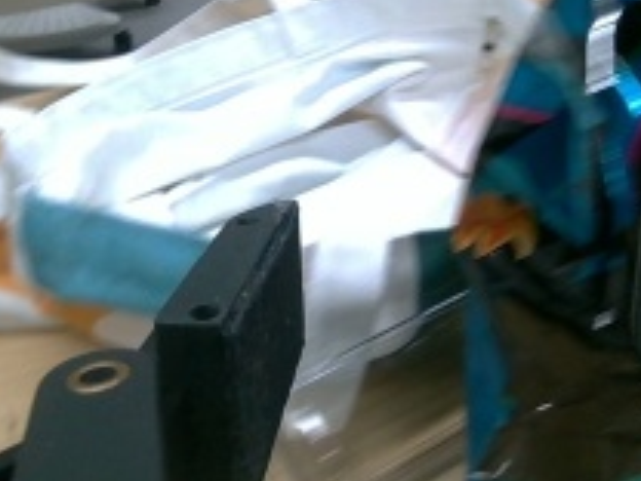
* **measured depth of the tote located at (x=257, y=106) (mm):** 398
* **pixel (x=368, y=451) distance to camera (mm):** 275
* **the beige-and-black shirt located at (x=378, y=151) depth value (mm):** no beige-and-black shirt in view
* **distance from camera to pixel (x=334, y=279) (mm):** 209
